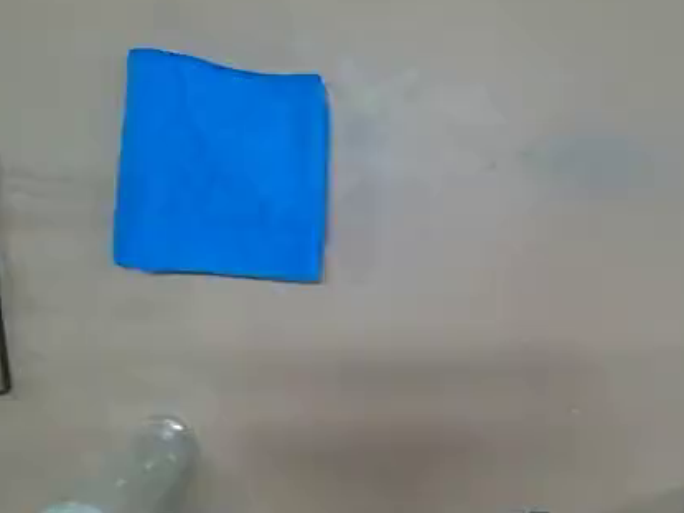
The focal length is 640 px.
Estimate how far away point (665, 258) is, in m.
0.628
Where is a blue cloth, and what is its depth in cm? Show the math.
Location: (223, 147)
Endpoints: (121, 158), (326, 175)
Size in pixels = √((326 − 121)² + (175 − 158)²) = 206 px
Actual size ≈ 17.9 cm
Depth = focal length × actual size / size in pixels = 640 × 17.9 / 206 = 55.6 cm
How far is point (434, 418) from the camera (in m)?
0.640
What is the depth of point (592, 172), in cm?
61.2
